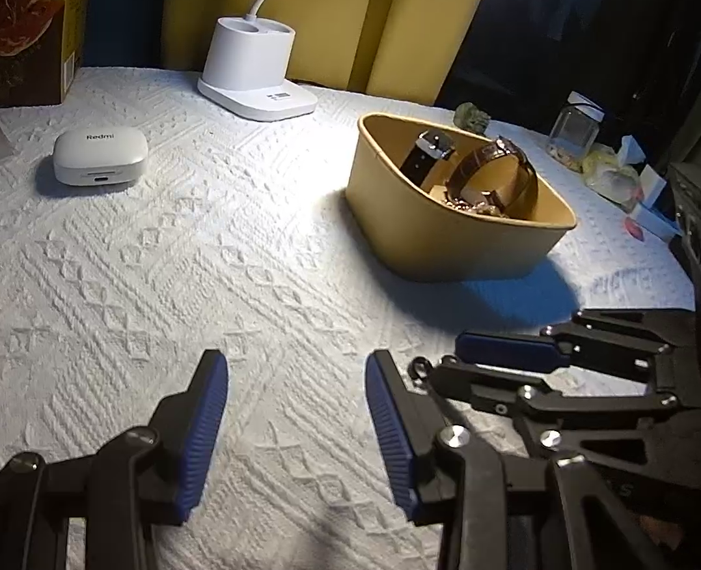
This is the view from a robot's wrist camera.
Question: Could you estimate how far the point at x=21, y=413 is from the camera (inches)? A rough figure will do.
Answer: 4 in

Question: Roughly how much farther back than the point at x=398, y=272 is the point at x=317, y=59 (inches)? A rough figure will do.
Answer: 7 in

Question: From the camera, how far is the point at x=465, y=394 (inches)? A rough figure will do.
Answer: 7 in

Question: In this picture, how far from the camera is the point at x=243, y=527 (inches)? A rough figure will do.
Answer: 4 in

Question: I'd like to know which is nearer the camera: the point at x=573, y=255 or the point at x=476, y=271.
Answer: the point at x=476, y=271

